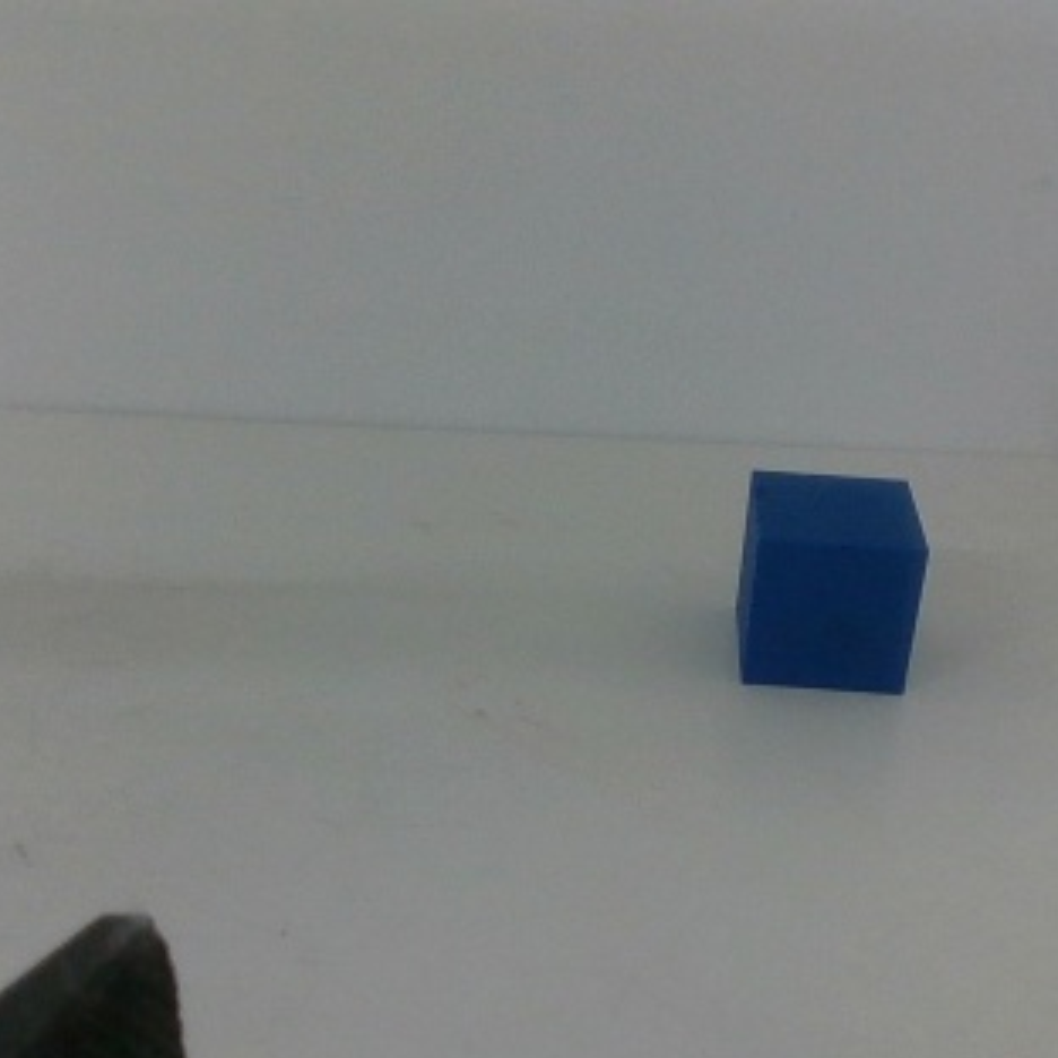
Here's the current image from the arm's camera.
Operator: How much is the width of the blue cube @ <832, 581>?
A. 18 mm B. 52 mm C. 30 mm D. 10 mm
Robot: B
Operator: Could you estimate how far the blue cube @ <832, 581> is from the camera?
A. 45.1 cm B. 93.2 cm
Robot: A
